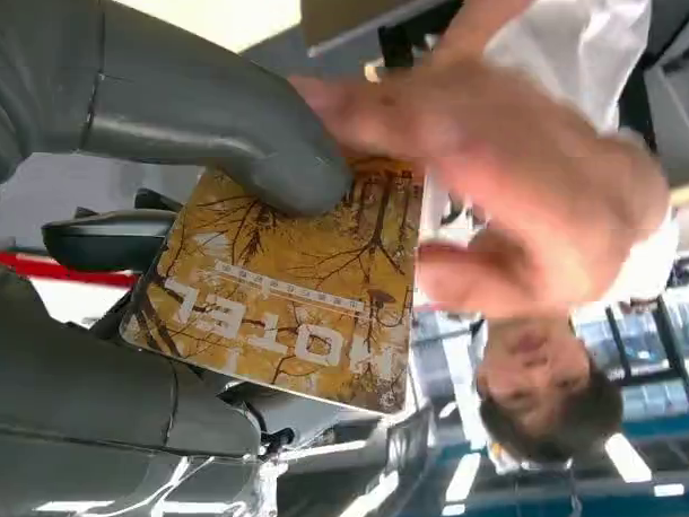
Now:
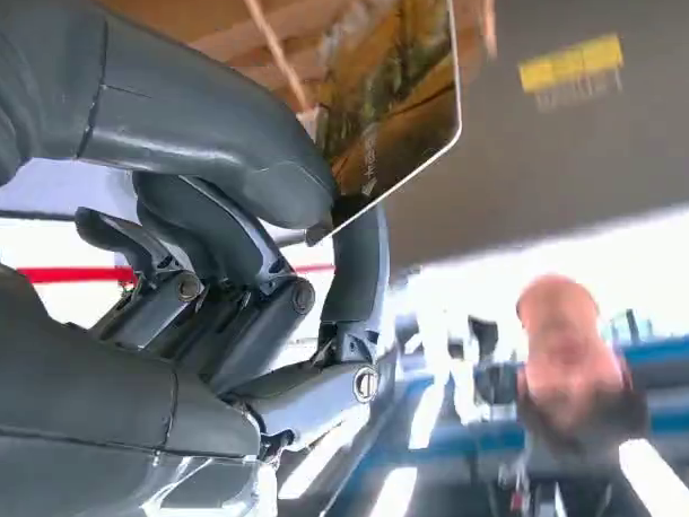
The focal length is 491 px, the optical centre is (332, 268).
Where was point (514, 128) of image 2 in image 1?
out of view
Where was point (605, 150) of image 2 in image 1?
out of view
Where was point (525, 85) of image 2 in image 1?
out of view
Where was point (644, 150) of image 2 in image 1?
out of view
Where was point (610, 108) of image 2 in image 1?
out of view
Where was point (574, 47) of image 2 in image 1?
out of view
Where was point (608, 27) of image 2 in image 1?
out of view
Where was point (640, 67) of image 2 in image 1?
out of view
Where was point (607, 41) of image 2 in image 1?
out of view
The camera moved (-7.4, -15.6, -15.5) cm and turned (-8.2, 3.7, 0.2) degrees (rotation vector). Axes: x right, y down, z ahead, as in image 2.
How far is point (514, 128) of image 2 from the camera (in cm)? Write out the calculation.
Match in image 1: out of view, so can't triangulate
Depth: about 38.5 cm
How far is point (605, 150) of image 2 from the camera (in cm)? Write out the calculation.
Match in image 1: out of view, so can't triangulate
Depth: about 35.6 cm
